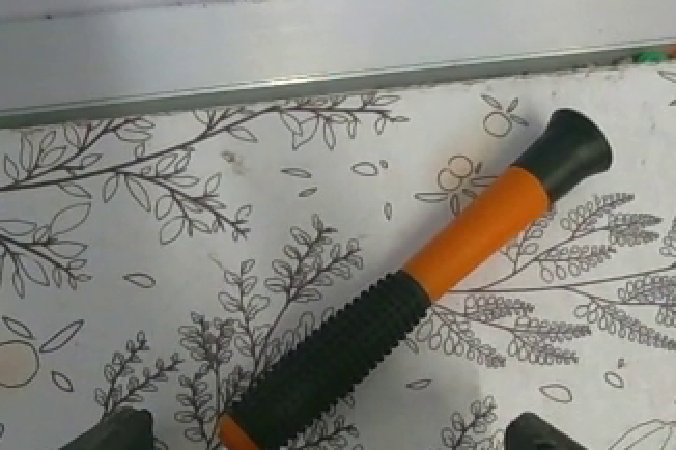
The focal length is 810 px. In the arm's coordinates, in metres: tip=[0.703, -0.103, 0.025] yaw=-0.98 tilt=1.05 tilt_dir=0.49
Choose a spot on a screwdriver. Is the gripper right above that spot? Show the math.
Screwdriver: pixel (336, 355)
Going straight down, the gripper lands at: (323, 425)
Error right in the picture ≈ 0.002 m
Error up in the picture ≈ 0.013 m
Picture right, in the arm's axes = (cos(yaw), sin(yaw)) = (cos(-0.98), sin(-0.98)) = (0.557, -0.830)
Picture up, in the arm's axes = (-sin(yaw), cos(yaw)) = (0.830, 0.557)
Move = error right * picture right + error up * picture up = 0.002 * (0.557, -0.830) + 0.013 * (0.830, 0.557) = (0.012, 0.006) m
Goal = tip + move = (0.703, -0.103) + (0.012, 0.006) = (0.715, -0.097) m
Length of the move = sqrt(0.012^2 + 0.006^2) = 0.013 m
Lined up (within 0.02 m)? 0.013 < 0.02, so yes
